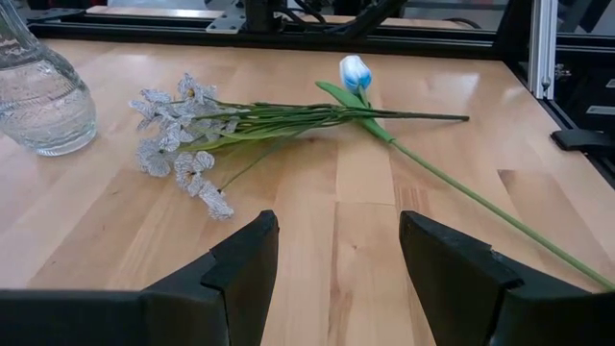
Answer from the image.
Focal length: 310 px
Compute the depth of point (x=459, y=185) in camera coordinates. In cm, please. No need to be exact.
The camera is 25 cm from point (x=459, y=185).
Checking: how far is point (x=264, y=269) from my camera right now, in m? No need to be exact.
0.09 m.
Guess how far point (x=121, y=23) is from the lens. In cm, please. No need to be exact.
Close to 53 cm.
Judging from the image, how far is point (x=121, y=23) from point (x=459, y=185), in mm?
My estimate is 594 mm.
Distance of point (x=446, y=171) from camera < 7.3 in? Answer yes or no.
No.
